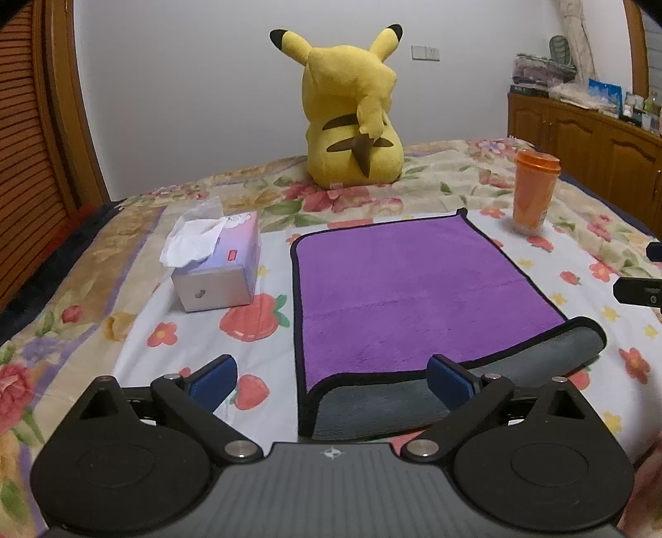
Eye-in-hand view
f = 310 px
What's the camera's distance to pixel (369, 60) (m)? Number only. 0.539
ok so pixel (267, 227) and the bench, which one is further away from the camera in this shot bench not found
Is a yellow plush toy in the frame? yes
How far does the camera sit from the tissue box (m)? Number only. 0.327
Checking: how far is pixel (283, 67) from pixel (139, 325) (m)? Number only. 1.533
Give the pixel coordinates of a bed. (137, 344)
